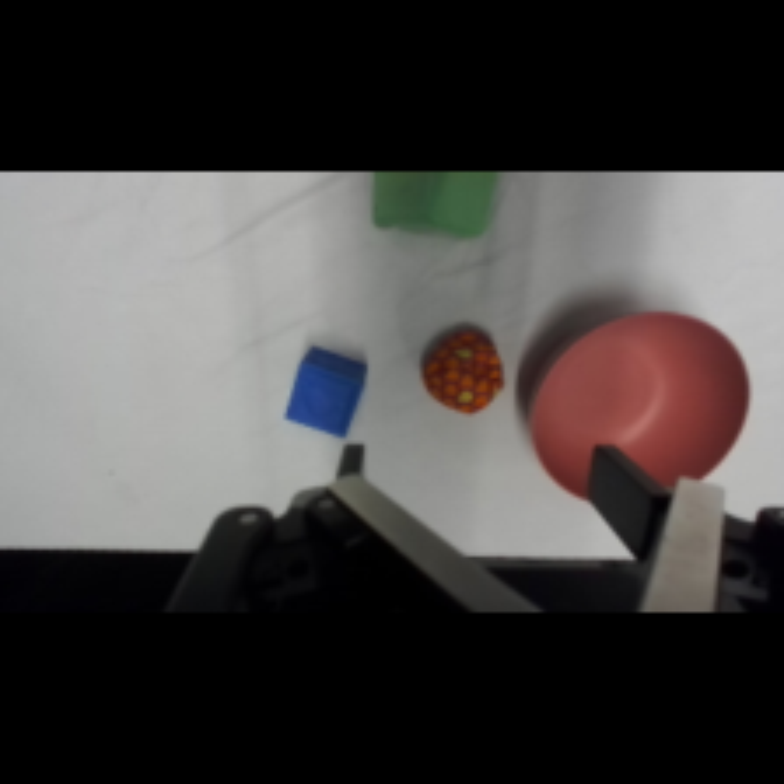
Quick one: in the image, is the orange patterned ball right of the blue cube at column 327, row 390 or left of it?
Right
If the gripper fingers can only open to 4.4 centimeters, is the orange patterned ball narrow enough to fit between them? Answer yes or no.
No
